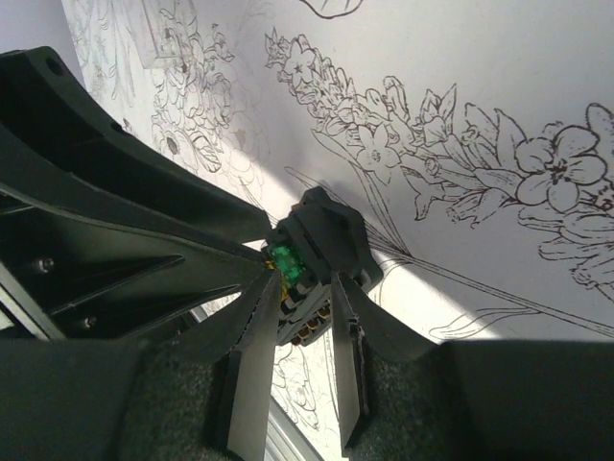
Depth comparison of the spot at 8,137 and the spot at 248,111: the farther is the spot at 248,111.
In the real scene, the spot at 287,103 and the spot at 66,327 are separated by 13.0 cm, point to point.
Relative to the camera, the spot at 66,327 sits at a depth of 13.7 cm.
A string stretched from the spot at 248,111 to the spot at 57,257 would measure 11.8 cm.
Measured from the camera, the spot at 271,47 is 17.2 cm away.
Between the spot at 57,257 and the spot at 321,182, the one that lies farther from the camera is the spot at 321,182.
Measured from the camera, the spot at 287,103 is 17.6 cm away.
